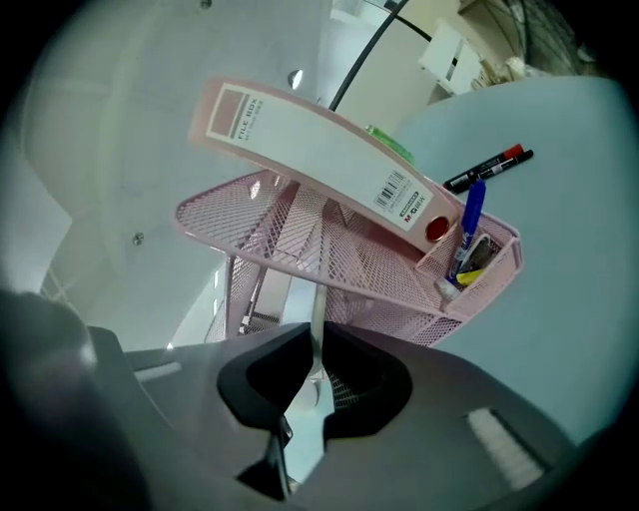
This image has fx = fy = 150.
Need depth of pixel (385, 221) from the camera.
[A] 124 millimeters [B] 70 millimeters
A
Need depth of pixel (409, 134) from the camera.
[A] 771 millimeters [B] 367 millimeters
B
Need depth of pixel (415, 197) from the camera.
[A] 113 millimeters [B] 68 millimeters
A
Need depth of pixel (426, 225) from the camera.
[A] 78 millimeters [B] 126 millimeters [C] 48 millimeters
B
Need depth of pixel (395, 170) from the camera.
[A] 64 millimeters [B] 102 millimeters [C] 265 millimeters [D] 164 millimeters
B
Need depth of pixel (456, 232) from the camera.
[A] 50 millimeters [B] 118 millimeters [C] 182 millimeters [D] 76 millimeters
B
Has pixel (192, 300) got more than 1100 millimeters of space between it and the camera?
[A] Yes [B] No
A
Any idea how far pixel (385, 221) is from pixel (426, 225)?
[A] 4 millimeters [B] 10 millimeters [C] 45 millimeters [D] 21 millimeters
C
